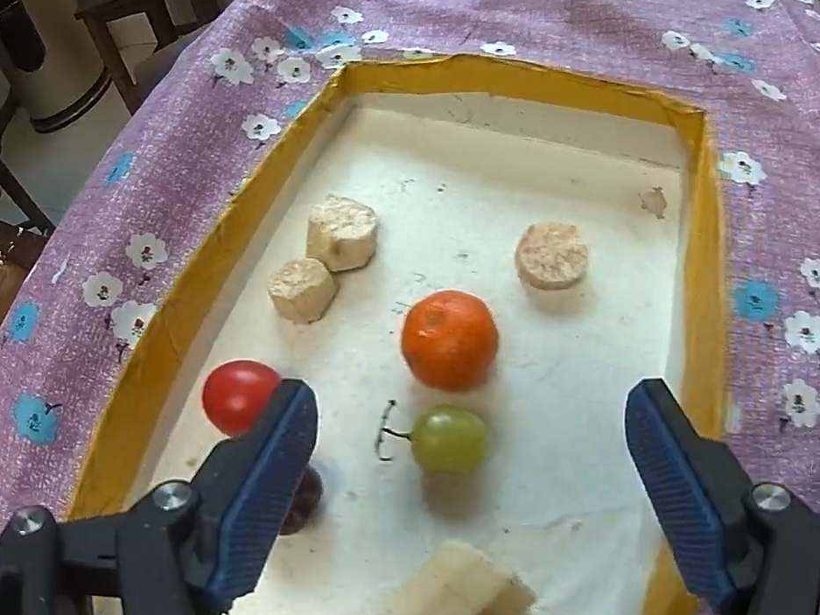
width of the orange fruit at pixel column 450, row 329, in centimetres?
My estimate is 3.3 centimetres.
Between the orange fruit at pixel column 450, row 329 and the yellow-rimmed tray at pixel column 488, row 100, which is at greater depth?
Farther: the yellow-rimmed tray
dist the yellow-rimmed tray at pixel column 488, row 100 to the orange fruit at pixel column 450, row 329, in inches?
Looks like 5.0 inches.
